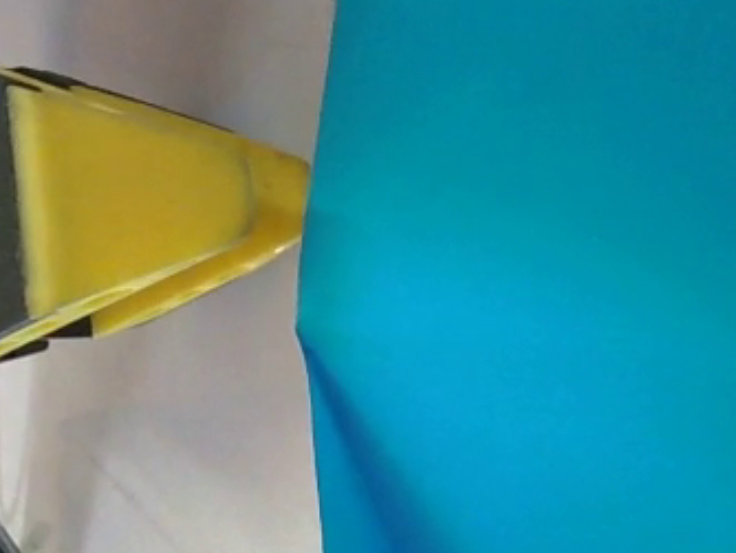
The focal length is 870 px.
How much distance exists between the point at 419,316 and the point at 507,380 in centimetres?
2.3

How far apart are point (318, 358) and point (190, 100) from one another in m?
0.10

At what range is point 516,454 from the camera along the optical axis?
5.92 inches

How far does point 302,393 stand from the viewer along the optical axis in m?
0.22

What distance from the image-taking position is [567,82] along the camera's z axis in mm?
142

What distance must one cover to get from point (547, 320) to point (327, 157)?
0.209 ft

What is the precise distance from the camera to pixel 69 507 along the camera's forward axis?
0.39m

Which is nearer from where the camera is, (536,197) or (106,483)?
(536,197)

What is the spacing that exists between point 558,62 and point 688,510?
7.2 cm

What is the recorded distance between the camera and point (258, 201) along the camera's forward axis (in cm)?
18.2

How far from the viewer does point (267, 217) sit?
0.602ft

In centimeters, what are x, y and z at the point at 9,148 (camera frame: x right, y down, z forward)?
(-5.4, -1.9, 12.9)

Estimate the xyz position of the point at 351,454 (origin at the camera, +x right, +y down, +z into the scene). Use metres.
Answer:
(-0.004, 0.037, 0.180)

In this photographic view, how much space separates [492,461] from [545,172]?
0.167 feet

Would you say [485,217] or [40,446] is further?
[40,446]

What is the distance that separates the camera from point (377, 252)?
0.566 ft

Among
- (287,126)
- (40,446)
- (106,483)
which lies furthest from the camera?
(40,446)

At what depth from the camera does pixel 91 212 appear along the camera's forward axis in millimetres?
133

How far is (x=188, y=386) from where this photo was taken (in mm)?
272

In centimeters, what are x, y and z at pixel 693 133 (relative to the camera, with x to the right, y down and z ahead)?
(4.5, -2.0, 12.5)

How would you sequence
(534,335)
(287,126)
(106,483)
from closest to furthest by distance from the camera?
1. (534,335)
2. (287,126)
3. (106,483)

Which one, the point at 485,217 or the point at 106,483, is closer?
the point at 485,217

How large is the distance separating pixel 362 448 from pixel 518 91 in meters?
0.08
